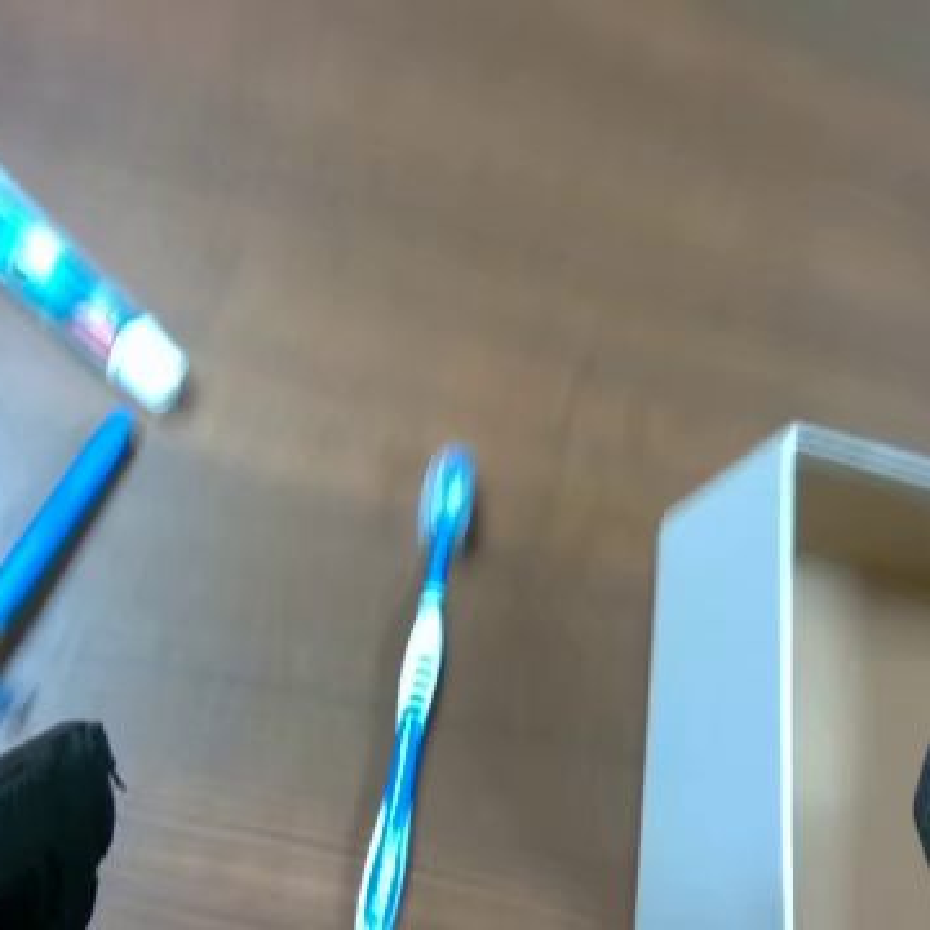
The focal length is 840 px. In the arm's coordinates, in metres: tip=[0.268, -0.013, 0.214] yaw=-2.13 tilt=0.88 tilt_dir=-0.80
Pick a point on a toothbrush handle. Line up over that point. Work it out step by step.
Toothbrush handle: pixel (391, 840)
Going straight down, the gripper lands at: (334, 793)
Gap right in the picture ≈ 0.020 m
Gap up in the picture ≈ -0.016 m
Picture right, in the arm's axes = (cos(yaw), sin(yaw)) = (cos(-2.13), sin(-2.13)) = (-0.531, -0.848)
Picture up, in the arm's axes = (-sin(yaw), cos(yaw)) = (0.848, -0.531)
Move = gap right × picture right + gap up × picture up = 0.020 × (-0.531, -0.848) + (-0.016) × (0.848, -0.531) = (-0.024, -0.008) m
Target = tip + move = (0.268, -0.013) + (-0.024, -0.008) = (0.244, -0.021) m
Distance to move = √((-0.024)² + (-0.008)²) = 0.025 m
Already lined up (within 0.02 m)? 0.025 ≥ 0.02, so no
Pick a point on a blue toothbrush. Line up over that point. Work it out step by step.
Blue toothbrush: pixel (453, 476)
Going straight down, the gripper lands at: (334, 793)
Gap right in the picture ≈ 0.035 m
Gap up in the picture ≈ 0.119 m
Picture right, in the arm's axes = (cos(yaw), sin(yaw)) = (cos(-2.13), sin(-2.13)) = (-0.531, -0.848)
Picture up, in the arm's axes = (-sin(yaw), cos(yaw)) = (0.848, -0.531)
Move = gap right × picture right + gap up × picture up = 0.035 × (-0.531, -0.848) + 0.119 × (0.848, -0.531) = (0.082, -0.093) m
Target = tip + move = (0.268, -0.013) + (0.082, -0.093) = (0.350, -0.106) m
Distance to move = √(0.082² + (-0.093)²) = 0.124 m
Already lined up (within 0.02 m)? 0.124 ≥ 0.02, so no
